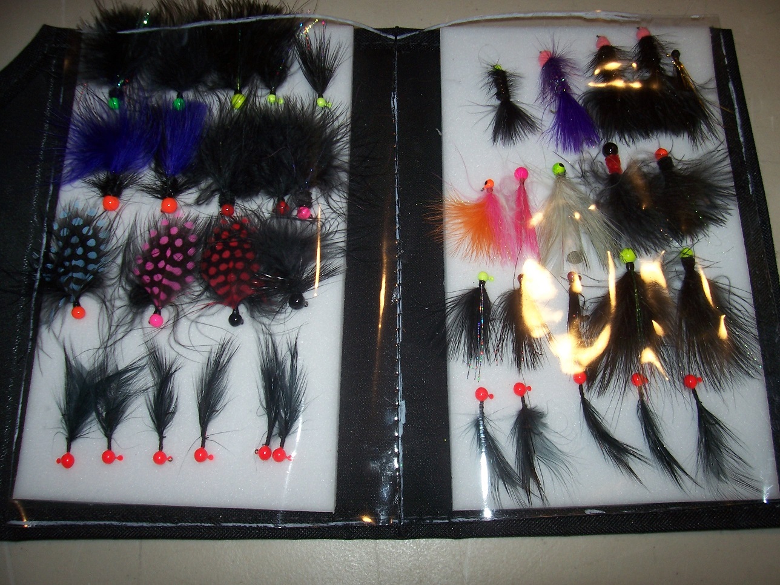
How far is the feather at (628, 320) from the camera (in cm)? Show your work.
Opposite edges: (636, 254), (598, 395)
Real size ≈ 6.2 cm
Size in pixels = √((636 − 598)² + (395 − 254)²) = 146 px
Focal length ≈ 770 px
Distance from the camera = focal length × real size / size in pixels = 770 × 6.2 / 146 = 32.7 cm
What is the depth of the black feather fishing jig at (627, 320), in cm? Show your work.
Opposite edges: (622, 249), (626, 388)
Real size ≈ 5.9 cm
Size in pixels = √((626 − 622)² + (388 − 249)²) = 139 px
Distance from the camera = focal length × real size / size in pixels = 770 × 5.9 / 139 = 32.7 cm
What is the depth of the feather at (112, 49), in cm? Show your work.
Opposite edges: (130, 5), (112, 108)
Real size ≈ 4.9 cm
Size in pixels = √((130 − 112)² + (108 − 5)²) = 105 px
Distance from the camera = focal length × real size / size in pixels = 770 × 4.9 / 105 = 35.9 cm
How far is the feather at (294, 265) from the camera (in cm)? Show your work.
Opposite edges: (277, 216), (277, 314)
Real size ≈ 4.3 cm
Size in pixels = 314 − 216 = 98 px
Distance from the camera = focal length × real size / size in pixels = 770 × 4.3 / 98 = 33.8 cm
